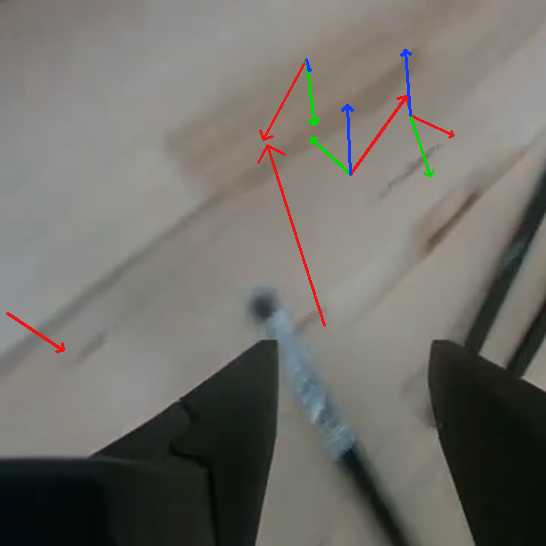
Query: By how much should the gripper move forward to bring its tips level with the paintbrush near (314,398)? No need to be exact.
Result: around 2 cm
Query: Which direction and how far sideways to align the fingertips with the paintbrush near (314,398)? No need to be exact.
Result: left 1 cm
